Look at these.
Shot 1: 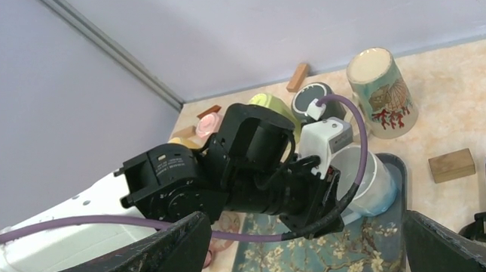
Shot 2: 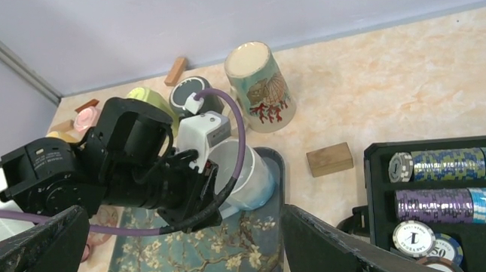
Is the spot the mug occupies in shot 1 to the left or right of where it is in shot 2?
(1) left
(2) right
(2) right
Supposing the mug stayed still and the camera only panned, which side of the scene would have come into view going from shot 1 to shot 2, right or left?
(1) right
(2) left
(1) right
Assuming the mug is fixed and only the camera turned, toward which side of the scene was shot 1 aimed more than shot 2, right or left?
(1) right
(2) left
(2) left
